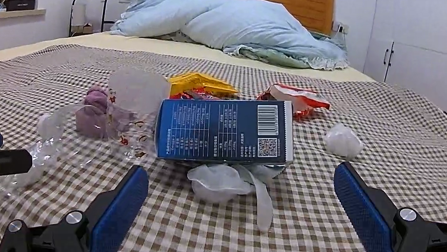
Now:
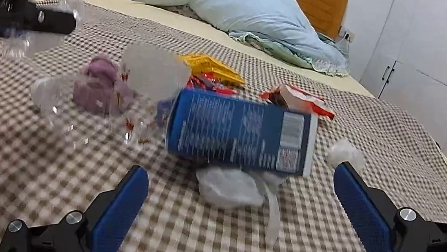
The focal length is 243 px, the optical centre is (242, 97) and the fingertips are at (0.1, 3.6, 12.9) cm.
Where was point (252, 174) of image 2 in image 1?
[237, 166]
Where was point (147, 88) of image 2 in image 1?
[134, 105]
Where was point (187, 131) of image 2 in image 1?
[172, 137]
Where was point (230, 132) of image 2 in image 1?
[210, 131]
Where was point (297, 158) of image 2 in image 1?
[277, 143]
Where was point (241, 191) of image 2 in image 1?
[224, 181]
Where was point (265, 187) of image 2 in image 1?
[252, 177]
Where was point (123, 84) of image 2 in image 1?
[113, 106]
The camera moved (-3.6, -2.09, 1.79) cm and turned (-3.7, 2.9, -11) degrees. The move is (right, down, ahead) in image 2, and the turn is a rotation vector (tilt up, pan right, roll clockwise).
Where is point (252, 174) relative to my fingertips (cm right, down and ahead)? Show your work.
Match in image 1: (237, 166)
Lens distortion: small
Without the rotation = (237, 166) rotated by (3.7, -2.9, 11) degrees = (213, 146)
Shift in x = 213 - 252 = -39 px
Pixels from centre = 213 - 242 = -29 px
Depth = (focal length * move right - pixels from centre * move ahead) / shift = (243 * (-3.6) - (-29) * 1.79) / (-39) = (-874.8 - (-51.91)) / (-39) = -822.89 / (-39) = 21.1 cm
Right of the camera: about 1.0 cm
Down from the camera: about 6.9 cm
From the fingertips = (right, down, depth) - fingertips = (1.0, 6.9, 21.1) - (0.1, 3.6, 12.9) = (0.9, 3.3, 8.2) cm
Between the fingers? no
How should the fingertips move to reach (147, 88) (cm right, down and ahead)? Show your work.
Match in image 1: (134, 105)
Lens distortion: too large to triangulate
Depth by eye: about 20.2 cm
Right of the camera: about -8.3 cm
Down from the camera: about -0.8 cm
From the fingertips = (right, down, depth) - fingertips = (-8.3, -0.8, 20.2) - (0.1, 3.6, 12.9) = (-8.4, -4.4, 7.3) cm
Between the fingers? no
